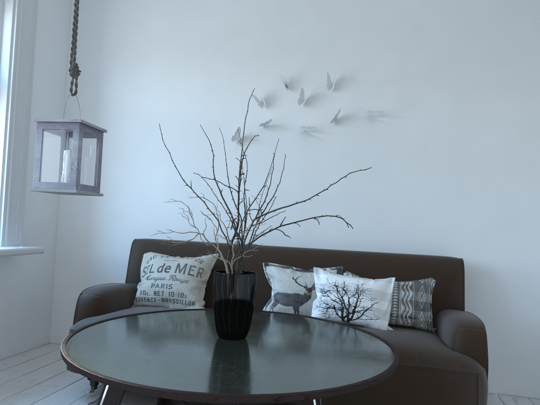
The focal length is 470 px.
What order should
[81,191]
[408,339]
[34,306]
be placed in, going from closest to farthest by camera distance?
[81,191], [408,339], [34,306]

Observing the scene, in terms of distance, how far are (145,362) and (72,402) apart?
1.19m

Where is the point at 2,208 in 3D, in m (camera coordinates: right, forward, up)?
(-1.69, 2.96, 0.02)

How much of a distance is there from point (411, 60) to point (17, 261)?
2.96m

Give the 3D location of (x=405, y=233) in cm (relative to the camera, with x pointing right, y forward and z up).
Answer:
(88, 304, -14)

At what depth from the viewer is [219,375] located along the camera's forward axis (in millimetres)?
1444

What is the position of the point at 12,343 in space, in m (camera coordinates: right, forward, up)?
(-1.74, 3.17, -0.90)

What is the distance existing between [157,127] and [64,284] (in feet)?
4.54

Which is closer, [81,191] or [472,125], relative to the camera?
[81,191]

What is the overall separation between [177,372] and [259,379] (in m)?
0.26

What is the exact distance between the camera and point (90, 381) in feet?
8.26

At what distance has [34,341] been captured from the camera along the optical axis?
3.38 metres

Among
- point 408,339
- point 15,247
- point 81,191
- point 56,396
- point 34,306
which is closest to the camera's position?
point 81,191

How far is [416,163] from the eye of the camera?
9.98 feet

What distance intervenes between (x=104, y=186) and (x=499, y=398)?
300 centimetres

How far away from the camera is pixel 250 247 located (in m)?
3.03

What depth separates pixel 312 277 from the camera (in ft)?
8.76

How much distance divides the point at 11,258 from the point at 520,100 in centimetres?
345

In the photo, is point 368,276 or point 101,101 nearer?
point 368,276

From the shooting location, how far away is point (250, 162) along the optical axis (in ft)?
10.7

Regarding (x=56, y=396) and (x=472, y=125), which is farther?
(x=472, y=125)

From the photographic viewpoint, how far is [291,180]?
321 cm

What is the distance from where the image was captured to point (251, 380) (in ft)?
4.63
